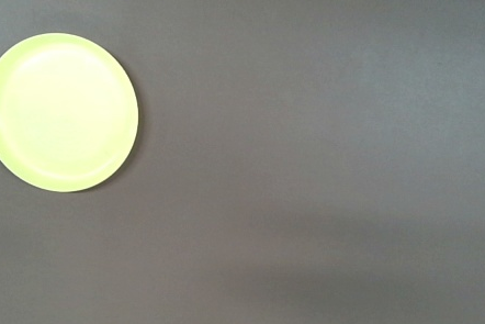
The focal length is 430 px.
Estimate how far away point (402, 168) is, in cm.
52.8
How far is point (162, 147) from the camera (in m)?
0.52
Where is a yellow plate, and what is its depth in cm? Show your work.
Position in the image: (58, 97)
Opposite edges: (60, 33), (60, 191)
Span in pixels = 191 - 33 = 158 px
True span ≈ 18.7 cm
Depth = focal length × true span / span in pixels = 430 × 18.7 / 158 = 50.9 cm
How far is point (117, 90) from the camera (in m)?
0.51
